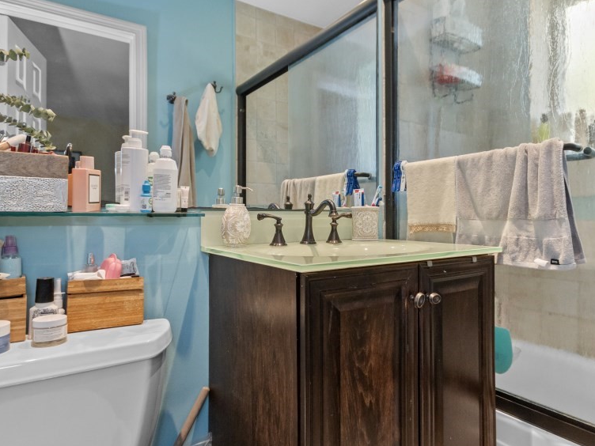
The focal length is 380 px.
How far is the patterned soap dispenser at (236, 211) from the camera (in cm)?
113.6
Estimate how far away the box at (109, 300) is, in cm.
85.3
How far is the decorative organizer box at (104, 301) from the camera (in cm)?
85.3
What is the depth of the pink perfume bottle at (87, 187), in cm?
88.9
